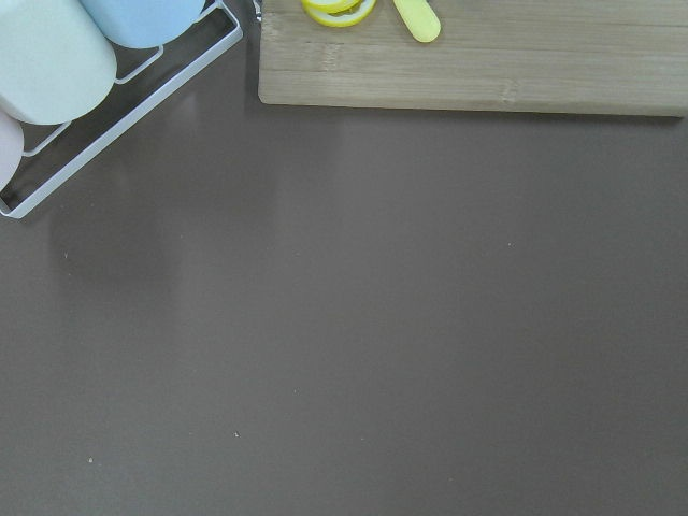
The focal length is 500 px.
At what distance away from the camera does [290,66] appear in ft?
1.220

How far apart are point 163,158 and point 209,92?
6.2cm

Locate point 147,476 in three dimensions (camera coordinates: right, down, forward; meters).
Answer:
(-0.147, 0.161, 0.372)

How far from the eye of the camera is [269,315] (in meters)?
0.378

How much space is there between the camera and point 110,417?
37.5 cm

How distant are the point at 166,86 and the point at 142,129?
3.8 cm

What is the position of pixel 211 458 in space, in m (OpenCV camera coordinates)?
(-0.099, 0.147, 0.373)

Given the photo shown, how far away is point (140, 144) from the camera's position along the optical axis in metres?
0.386

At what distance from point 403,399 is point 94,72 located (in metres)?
0.298

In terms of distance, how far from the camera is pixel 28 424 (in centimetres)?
37.5

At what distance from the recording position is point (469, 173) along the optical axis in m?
0.382

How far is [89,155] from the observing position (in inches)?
15.00

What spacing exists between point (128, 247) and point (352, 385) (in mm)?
199

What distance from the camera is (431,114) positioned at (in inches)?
15.17
